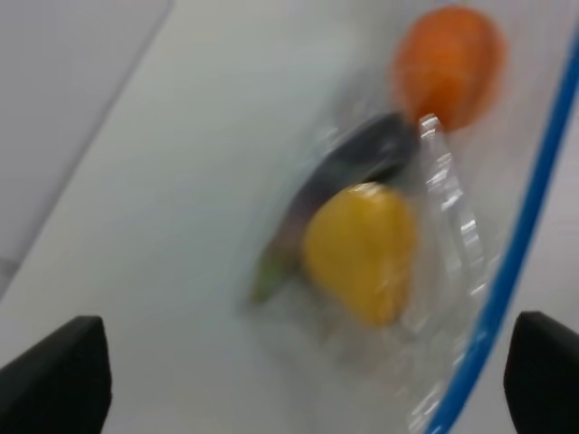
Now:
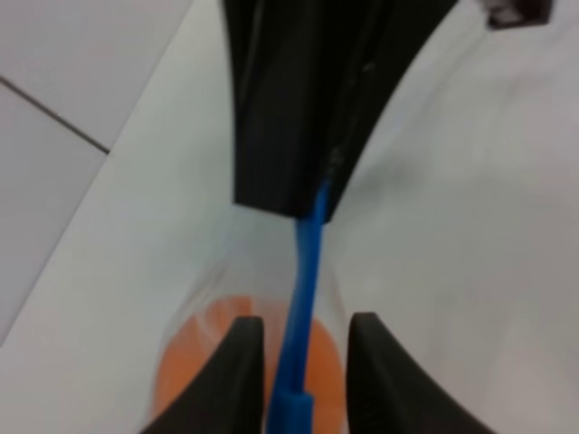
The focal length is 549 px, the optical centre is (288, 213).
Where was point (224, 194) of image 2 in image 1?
out of view
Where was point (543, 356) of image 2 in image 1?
out of view
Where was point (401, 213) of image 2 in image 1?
out of view
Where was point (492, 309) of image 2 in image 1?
out of view
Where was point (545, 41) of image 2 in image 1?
out of view
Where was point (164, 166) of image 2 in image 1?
out of view
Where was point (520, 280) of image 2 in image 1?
out of view
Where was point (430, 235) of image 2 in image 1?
out of view
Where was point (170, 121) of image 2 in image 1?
out of view
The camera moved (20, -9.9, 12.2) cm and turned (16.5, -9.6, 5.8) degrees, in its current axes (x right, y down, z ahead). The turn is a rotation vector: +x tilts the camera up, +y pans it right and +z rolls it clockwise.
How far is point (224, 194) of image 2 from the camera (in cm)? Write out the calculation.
In image 1: out of view, so can't triangulate
Depth ≈ 35.7 cm
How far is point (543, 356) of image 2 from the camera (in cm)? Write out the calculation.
In image 1: out of view, so can't triangulate
Depth ≈ 21.2 cm
